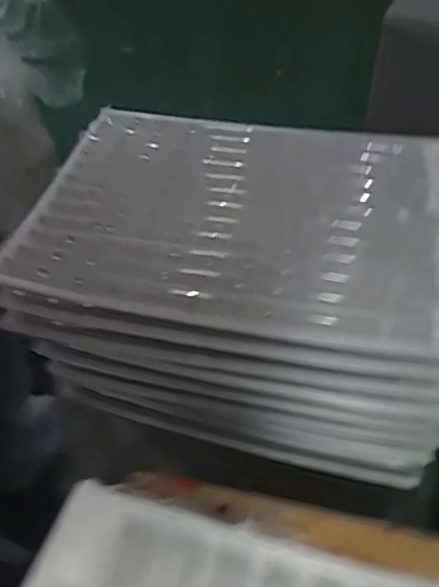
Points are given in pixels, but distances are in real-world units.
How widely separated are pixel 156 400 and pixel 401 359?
1.009 feet

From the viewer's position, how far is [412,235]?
0.61 meters

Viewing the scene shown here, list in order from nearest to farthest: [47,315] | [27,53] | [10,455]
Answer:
1. [47,315]
2. [10,455]
3. [27,53]

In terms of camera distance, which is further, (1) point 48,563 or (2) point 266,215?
(2) point 266,215

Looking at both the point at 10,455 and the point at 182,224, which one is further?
the point at 10,455

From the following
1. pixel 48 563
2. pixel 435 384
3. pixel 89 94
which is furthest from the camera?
pixel 89 94

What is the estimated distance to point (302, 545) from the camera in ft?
1.10

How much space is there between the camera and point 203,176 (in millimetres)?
723

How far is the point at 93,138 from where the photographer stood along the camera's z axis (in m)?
0.78

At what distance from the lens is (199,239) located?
629mm

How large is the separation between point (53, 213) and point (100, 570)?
0.44 m

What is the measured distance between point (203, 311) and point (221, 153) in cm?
24.7

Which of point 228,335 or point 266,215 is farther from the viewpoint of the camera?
point 266,215

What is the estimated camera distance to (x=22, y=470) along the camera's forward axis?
3.157 ft

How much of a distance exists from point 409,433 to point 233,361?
0.20 meters

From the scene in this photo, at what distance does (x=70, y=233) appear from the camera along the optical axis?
64.7 cm

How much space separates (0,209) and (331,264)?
652 mm

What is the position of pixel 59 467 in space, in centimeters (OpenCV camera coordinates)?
(-25.2, 27.3, 95.6)

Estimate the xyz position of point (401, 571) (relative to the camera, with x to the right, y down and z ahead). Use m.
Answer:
(0.098, 0.150, 0.319)

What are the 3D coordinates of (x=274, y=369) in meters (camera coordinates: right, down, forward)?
(0.055, 0.076, 0.599)

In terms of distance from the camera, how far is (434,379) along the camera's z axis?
552 mm

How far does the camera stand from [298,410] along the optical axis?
2.131ft

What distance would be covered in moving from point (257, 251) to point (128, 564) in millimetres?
355
